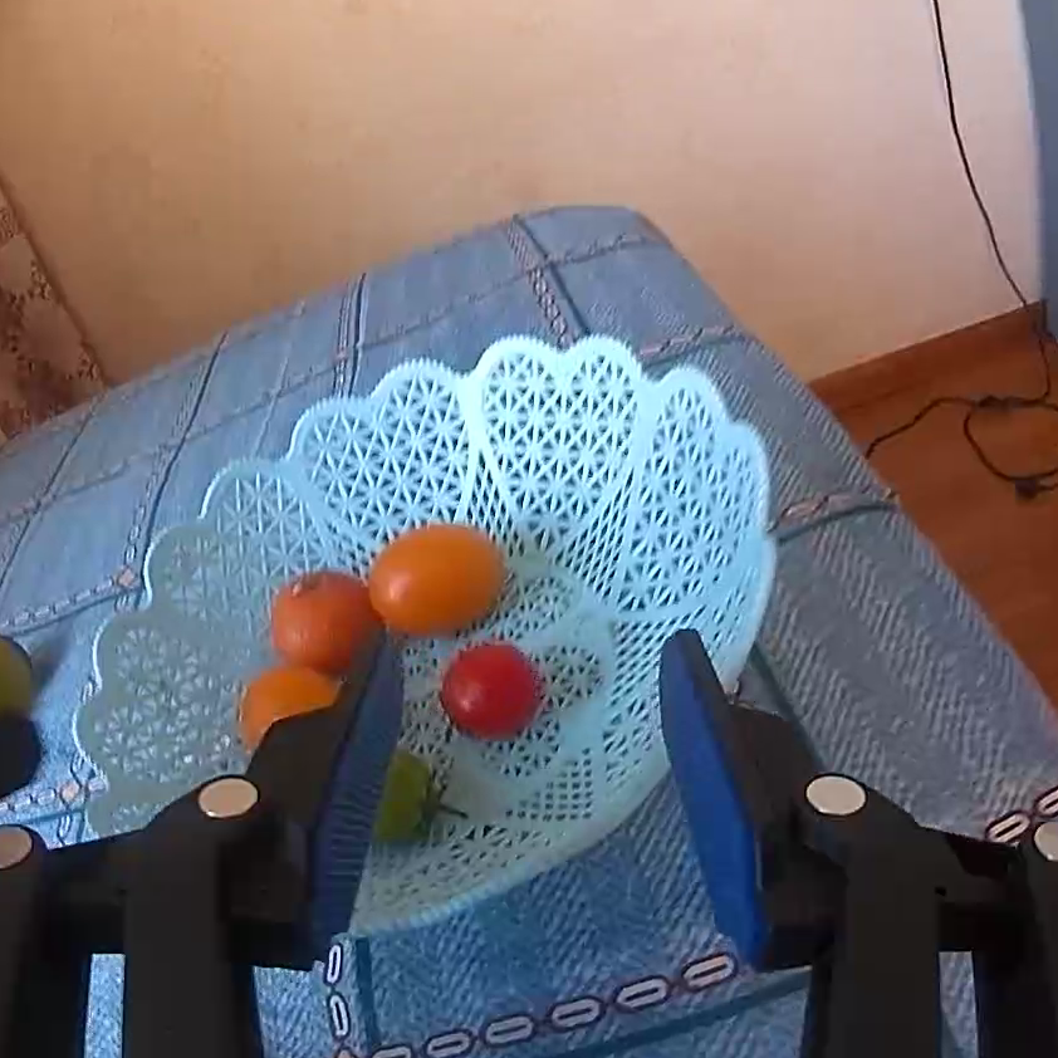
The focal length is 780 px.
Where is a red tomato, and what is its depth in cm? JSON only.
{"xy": [489, 690], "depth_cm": 20.0}
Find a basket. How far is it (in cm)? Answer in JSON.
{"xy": [608, 452], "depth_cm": 26.1}
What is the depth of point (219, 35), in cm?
93.8
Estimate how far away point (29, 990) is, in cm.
4.8
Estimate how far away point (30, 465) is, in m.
0.527
